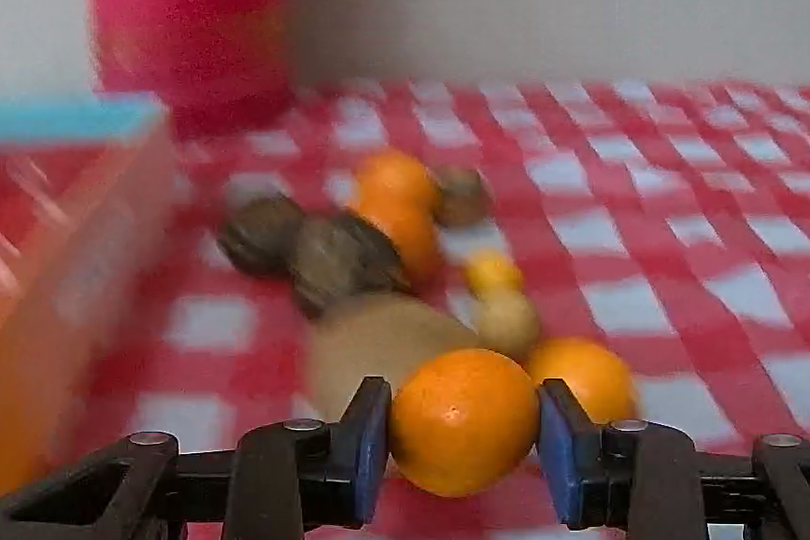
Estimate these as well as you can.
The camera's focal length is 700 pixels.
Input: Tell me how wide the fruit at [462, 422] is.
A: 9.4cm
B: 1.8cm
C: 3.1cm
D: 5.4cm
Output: C: 3.1cm
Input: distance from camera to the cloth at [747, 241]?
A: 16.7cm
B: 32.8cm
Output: B: 32.8cm
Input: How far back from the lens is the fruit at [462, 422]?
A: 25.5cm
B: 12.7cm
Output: B: 12.7cm
